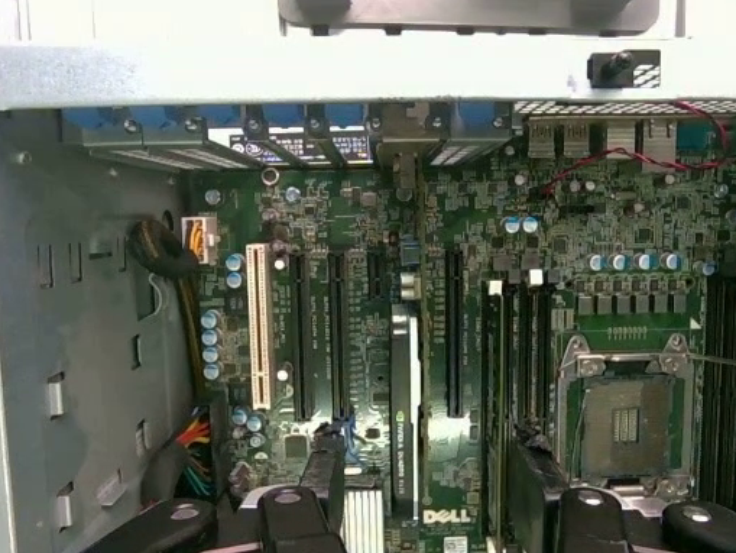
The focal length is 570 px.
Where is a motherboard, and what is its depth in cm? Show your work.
Pixel: (438, 313)
Endpoints: (227, 396), (726, 339)
Size in the image = √((726 − 227)² + (396 − 339)²) = 502 px
Actual size ≈ 27.4 cm
Distance = focal length × actual size / size in the image = 570 × 27.4 / 502 = 31.1 cm
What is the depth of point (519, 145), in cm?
29.3
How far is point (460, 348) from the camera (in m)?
0.306
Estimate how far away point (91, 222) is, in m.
0.210
